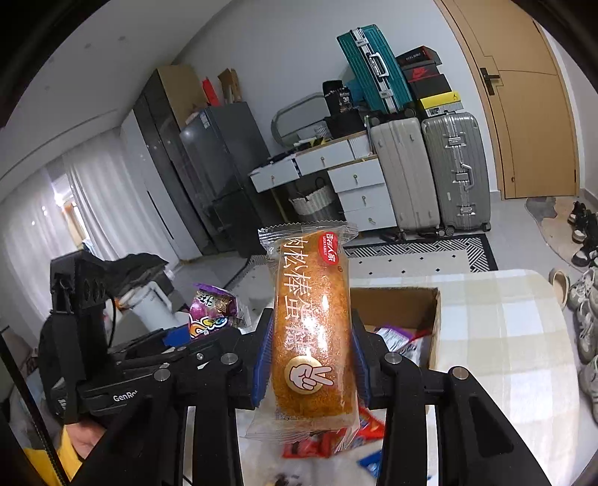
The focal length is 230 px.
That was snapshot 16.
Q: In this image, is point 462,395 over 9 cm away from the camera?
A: no
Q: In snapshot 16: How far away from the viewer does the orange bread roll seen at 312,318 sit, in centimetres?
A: 10.2 cm
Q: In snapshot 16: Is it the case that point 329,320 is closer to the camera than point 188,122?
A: yes
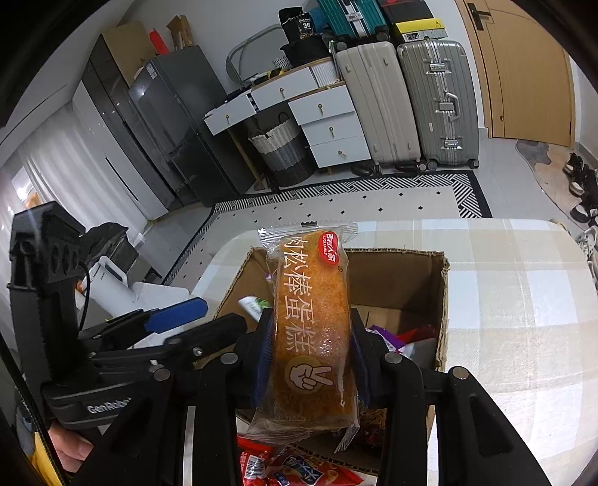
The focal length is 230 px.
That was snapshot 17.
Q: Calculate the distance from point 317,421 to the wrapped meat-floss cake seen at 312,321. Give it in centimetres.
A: 4.6 cm
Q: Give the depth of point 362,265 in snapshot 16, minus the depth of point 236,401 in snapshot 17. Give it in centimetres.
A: 162.6 cm
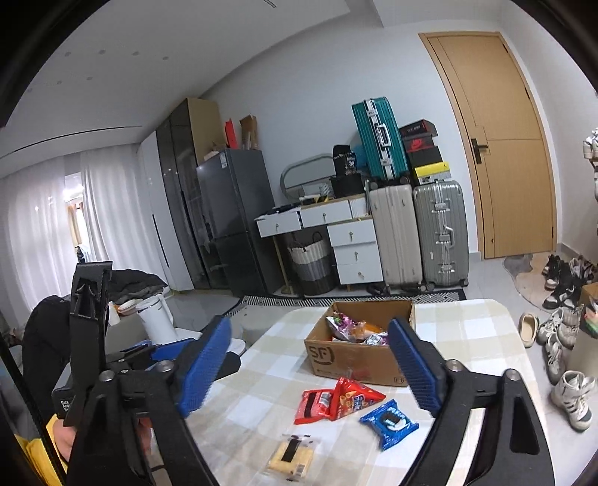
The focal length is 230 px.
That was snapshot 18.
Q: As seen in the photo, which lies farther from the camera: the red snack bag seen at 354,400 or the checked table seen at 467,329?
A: the checked table
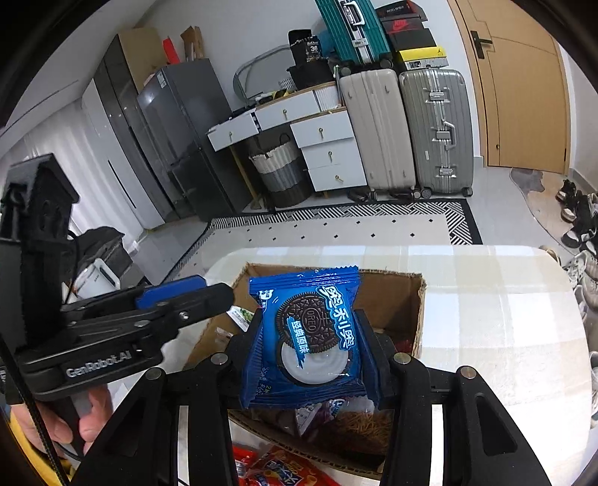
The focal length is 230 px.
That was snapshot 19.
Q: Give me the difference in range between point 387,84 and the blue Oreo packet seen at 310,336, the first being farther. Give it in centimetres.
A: 93.1 cm
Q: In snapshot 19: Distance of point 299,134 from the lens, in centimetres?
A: 151.3 cm
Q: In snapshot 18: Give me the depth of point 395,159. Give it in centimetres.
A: 164.4 cm
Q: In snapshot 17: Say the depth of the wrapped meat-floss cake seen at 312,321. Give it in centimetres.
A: 10.0 cm
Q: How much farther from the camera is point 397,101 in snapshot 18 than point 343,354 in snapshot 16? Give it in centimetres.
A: 178.4 cm
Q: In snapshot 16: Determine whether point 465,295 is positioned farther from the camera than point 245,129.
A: no
